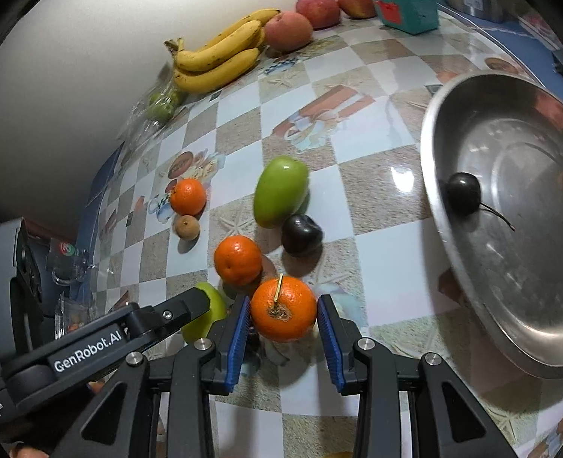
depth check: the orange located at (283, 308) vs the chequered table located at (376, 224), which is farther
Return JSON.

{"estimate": "chequered table"}

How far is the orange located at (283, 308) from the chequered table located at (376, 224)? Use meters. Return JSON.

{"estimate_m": 0.085}

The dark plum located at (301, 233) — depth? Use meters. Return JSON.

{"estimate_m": 0.147}

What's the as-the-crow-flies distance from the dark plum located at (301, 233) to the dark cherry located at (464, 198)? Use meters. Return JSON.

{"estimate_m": 0.110}

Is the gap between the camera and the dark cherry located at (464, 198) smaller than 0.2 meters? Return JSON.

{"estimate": true}

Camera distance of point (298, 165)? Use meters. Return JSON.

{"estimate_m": 0.158}

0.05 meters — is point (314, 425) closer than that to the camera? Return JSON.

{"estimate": false}

